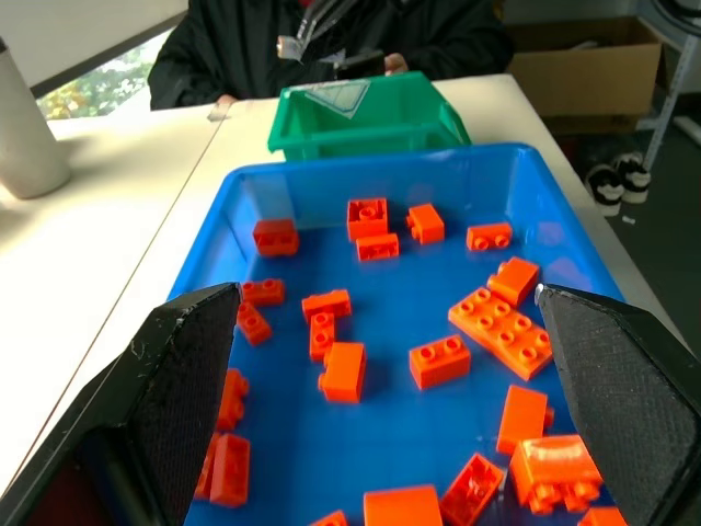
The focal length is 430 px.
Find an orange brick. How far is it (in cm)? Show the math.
Location: (439, 362)
Edges: (410, 371), (469, 352)
Apparent span = √((469 - 410)² + (371 - 352)²) = 62 px
True span ≈ 3.3 cm
Depth = focal length · true span / apparent span = 430 · 3.3 / 62 = 22.9 cm
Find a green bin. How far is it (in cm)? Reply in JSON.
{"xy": [398, 112], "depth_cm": 43.4}
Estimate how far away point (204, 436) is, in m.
0.08
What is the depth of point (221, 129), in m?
0.58
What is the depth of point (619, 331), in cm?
7.1
